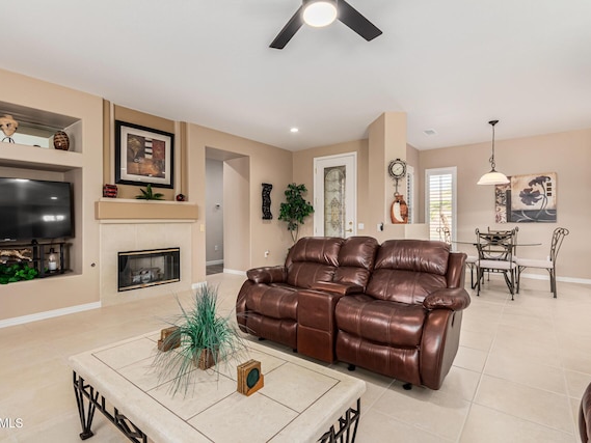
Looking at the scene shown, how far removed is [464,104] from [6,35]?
18.0ft

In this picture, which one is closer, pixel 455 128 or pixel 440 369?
pixel 440 369

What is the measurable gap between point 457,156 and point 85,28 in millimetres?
7099

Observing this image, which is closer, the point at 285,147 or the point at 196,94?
the point at 196,94

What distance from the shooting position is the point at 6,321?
11.1 ft

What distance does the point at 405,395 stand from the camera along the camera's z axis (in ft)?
7.17

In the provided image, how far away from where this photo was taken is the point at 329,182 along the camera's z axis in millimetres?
7064

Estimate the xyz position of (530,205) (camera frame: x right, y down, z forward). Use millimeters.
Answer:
(4666, -311, 6377)

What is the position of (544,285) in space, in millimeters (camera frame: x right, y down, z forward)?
(4465, 1158, 5758)

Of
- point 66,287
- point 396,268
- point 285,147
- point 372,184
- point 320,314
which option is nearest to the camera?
point 320,314

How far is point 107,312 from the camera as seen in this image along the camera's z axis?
393 cm

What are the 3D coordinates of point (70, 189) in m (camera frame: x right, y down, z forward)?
(-3.12, -0.44, 4.11)

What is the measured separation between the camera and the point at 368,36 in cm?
239

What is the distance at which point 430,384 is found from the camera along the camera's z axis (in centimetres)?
210

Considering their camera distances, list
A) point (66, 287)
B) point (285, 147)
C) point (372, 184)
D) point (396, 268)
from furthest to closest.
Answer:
point (285, 147)
point (372, 184)
point (66, 287)
point (396, 268)

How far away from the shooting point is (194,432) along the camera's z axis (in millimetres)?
1124

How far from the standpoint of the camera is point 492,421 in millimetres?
1925

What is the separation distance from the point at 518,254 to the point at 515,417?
569cm

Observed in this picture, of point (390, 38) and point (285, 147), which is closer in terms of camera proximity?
point (390, 38)

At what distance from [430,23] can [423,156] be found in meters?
5.25

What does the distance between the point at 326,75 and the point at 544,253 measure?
18.9ft

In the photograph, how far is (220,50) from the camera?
3075 mm

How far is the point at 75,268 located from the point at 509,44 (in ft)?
18.9
